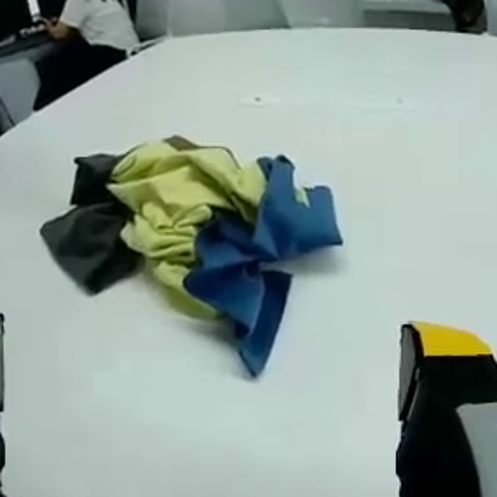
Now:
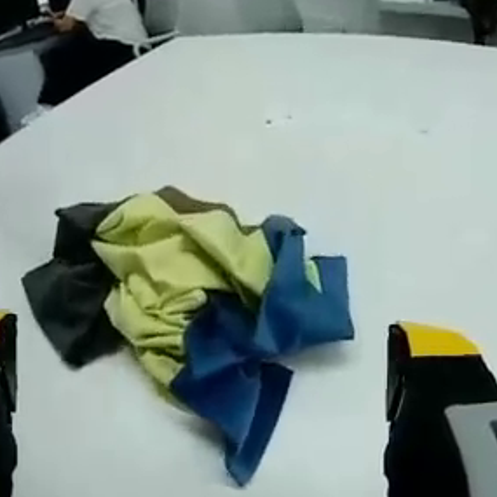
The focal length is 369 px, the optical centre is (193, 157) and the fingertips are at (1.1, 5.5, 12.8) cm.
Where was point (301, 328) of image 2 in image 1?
[295, 234]
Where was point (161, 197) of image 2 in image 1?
[168, 143]
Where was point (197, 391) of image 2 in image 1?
[209, 287]
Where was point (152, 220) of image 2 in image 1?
[161, 160]
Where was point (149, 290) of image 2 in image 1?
[161, 213]
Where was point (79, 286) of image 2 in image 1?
[98, 219]
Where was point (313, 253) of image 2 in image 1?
[302, 186]
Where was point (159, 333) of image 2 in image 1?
[172, 244]
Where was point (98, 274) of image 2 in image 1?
[114, 210]
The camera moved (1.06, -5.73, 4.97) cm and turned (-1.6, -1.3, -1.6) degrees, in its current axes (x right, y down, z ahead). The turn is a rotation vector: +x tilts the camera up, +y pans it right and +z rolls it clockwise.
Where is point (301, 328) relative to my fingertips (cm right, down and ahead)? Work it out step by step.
In image 1: (295, 234)
Lens distortion: too large to triangulate
Depth ≈ 20.7 cm
Right of the camera ≈ 6.8 cm
Down from the camera ≈ 10.8 cm
From the fingertips = (right, down, depth) - fingertips = (6.8, 10.8, 20.7) - (1.1, 5.5, 12.8) = (5.7, 5.3, 7.9) cm
Would closing now pinch that exact spot? no
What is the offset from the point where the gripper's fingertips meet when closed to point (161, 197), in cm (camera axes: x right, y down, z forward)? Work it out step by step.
In image 1: (168, 143)
Lens distortion: small
Without the rotation = (168, 143) rotated by (1.6, 1.3, 1.6) degrees = (177, 132)
Shift in y = 132 - 197 = -65 px
Pixels from centre = 132 - 157 = -25 px
Depth = (focal length * move down - pixels from centre * move ahead) / shift = (369 * (-5.73) - (-25) * 4.97) / (-65) = (-2114.37 - (-124.25)) / (-65) = -1990.12 / (-65) = 30.6 cm
Right of the camera = (x - centre x) * depth / focal length = (161 - 193) * 30.6 / 369 = -2.7 cm
Down from the camera = (y - centre y) * depth / focal length = (197 - 157) * 30.6 / 369 = 3.3 cm
From the fingertips = (right, down, depth) - fingertips = (-2.7, 3.3, 30.6) - (1.1, 5.5, 12.8) = (-3.8, -2.2, 17.8) cm
Would closing now pinch that exact spot? no
